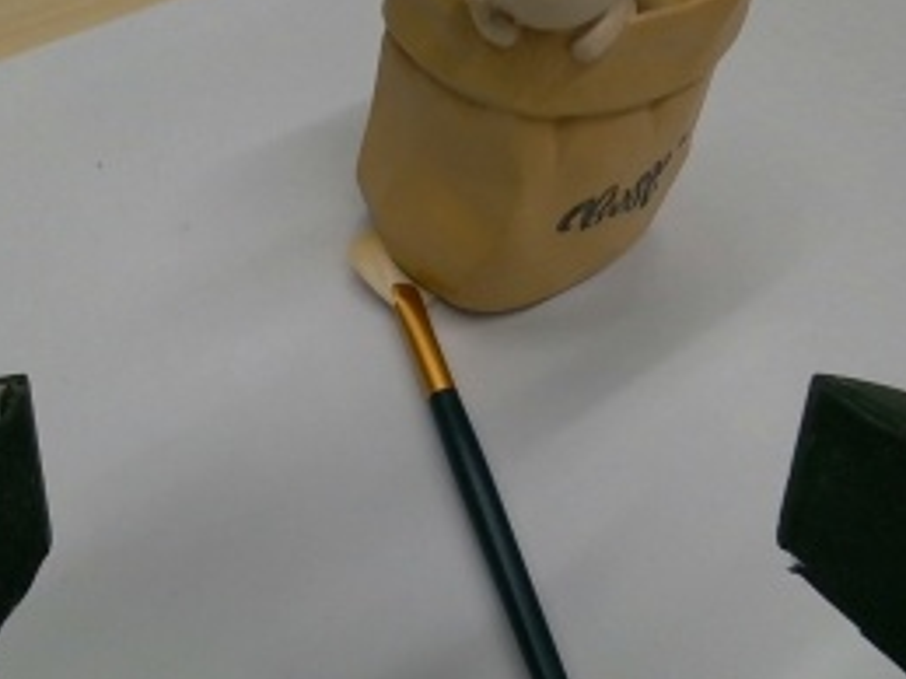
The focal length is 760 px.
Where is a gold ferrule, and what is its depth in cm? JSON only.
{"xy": [407, 302], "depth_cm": 19.5}
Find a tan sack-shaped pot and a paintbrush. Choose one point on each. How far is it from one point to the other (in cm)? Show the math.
Tan sack-shaped pot: pixel (526, 145), depth ≈ 15.6 cm
Paintbrush: pixel (372, 264), depth ≈ 20.1 cm
Offset across the image ≈ 3.5 cm
Depth offset = 20.1 − 15.6 = 4.5 cm
Total distance = √(offset across the image² + depth offset²) = √(3.5² + 4.5²) = 5.7 cm
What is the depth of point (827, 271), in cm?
20.8
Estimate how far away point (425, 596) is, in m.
0.158
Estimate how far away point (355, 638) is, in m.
0.154
